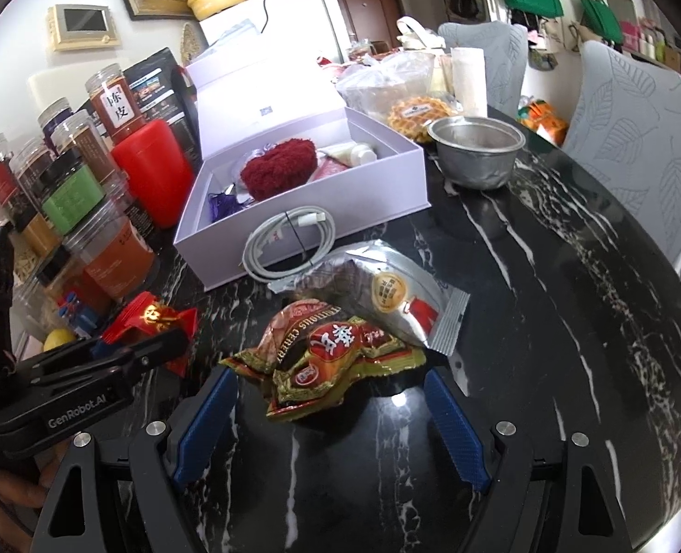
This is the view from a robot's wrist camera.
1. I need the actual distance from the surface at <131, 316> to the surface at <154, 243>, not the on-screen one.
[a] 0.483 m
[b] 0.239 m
[b]
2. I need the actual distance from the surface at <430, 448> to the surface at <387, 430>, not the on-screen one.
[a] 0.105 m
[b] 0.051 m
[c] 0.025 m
[c]
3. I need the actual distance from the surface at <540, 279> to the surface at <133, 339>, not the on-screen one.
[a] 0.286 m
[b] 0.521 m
[a]
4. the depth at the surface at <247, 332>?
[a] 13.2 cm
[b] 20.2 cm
[b]
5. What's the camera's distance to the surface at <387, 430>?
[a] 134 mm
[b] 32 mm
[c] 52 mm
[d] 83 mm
[a]
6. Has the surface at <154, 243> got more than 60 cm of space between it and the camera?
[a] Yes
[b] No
[b]
